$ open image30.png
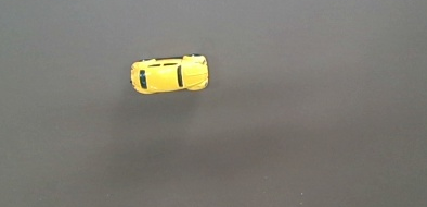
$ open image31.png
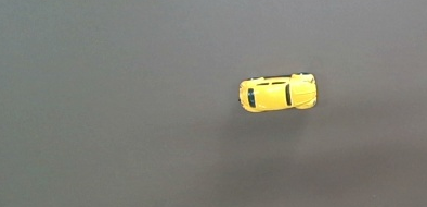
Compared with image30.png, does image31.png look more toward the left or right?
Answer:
left
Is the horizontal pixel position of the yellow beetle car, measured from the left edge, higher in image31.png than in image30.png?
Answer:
yes
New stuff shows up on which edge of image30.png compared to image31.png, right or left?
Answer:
right
